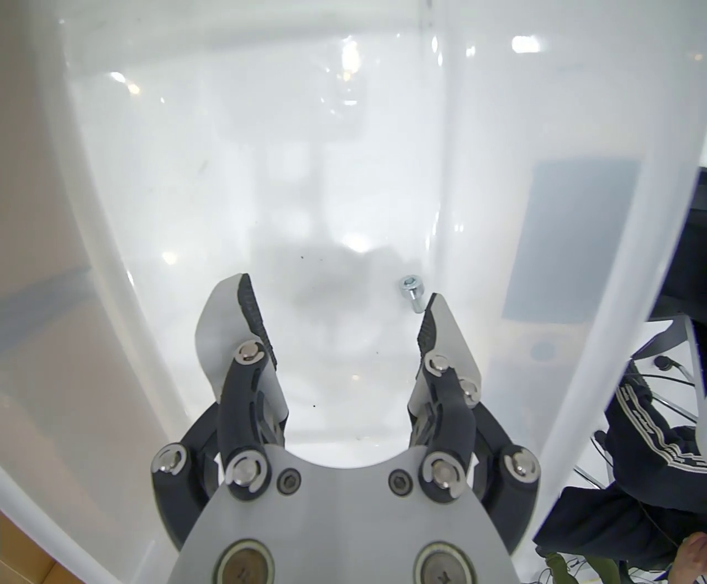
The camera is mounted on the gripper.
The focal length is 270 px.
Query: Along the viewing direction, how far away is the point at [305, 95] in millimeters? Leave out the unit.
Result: 112
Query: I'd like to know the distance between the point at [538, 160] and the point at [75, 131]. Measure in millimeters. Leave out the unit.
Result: 225
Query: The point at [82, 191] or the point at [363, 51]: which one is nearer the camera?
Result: point at [363, 51]
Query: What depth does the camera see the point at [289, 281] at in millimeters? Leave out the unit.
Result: 149
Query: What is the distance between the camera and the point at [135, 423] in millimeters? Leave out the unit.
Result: 169
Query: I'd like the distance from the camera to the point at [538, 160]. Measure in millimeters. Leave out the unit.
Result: 124
